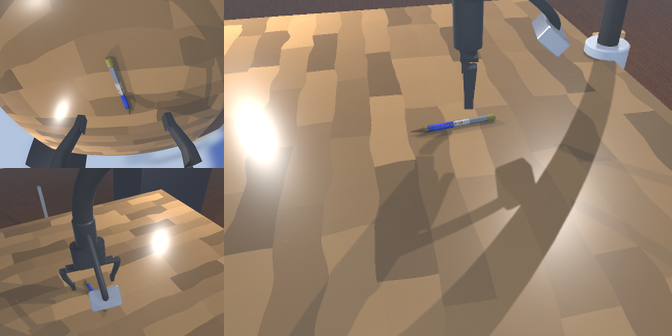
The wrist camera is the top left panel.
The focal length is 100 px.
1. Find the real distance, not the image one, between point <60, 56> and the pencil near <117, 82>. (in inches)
Approximately 3.9 inches.
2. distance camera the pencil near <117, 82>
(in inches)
Approximately 6.4 inches.
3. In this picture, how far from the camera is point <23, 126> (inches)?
Approximately 15.1 inches.
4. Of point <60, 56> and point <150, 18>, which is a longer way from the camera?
Point <60, 56>.
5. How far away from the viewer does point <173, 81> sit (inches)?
Approximately 6.6 inches.
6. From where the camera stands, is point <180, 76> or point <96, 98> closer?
Point <180, 76>.
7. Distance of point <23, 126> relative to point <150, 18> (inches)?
Approximately 26.6 inches.
